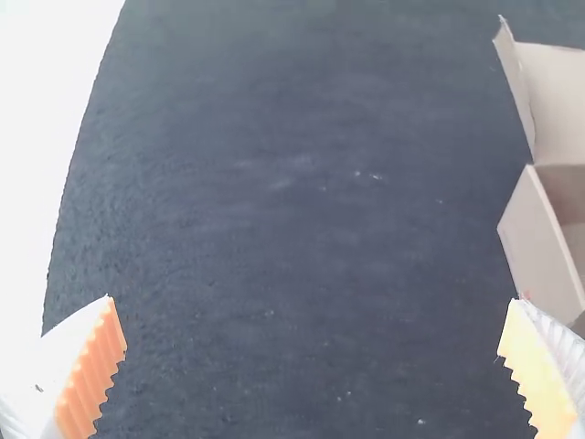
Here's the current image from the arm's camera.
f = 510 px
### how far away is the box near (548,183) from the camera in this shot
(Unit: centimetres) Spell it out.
thirty-seven centimetres

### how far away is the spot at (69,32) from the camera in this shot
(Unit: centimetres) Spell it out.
sixty-three centimetres

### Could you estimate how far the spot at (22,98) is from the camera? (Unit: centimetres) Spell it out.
fifty-four centimetres

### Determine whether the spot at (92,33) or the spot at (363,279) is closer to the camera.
the spot at (363,279)

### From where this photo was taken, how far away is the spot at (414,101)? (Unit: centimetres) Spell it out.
fifty-two centimetres

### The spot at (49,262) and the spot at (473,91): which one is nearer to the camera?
the spot at (49,262)

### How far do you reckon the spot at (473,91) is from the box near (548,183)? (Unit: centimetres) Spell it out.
twenty centimetres

